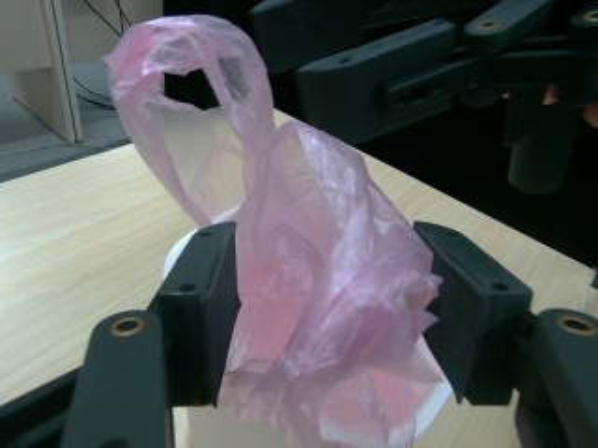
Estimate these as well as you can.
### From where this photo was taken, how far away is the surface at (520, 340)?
7.1 centimeters

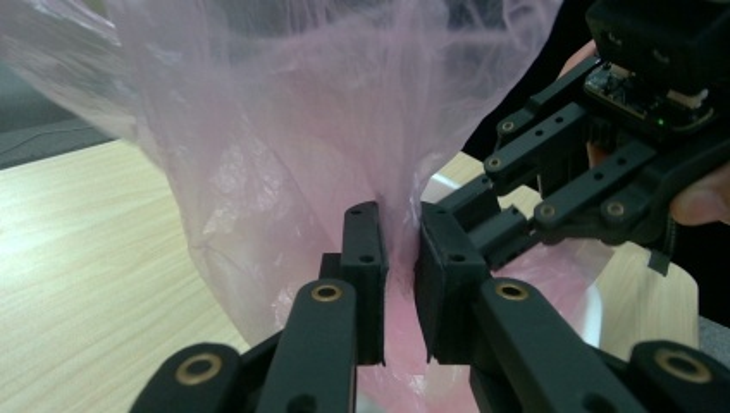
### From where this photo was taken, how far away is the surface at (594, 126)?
16.1 centimeters

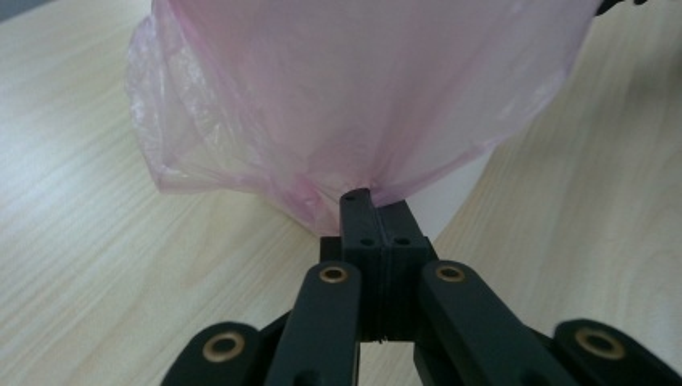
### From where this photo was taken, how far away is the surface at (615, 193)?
18.4 centimeters

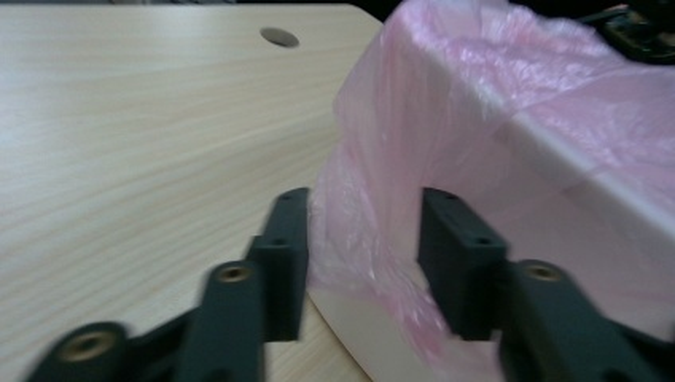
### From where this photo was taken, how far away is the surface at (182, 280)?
18.7 centimeters

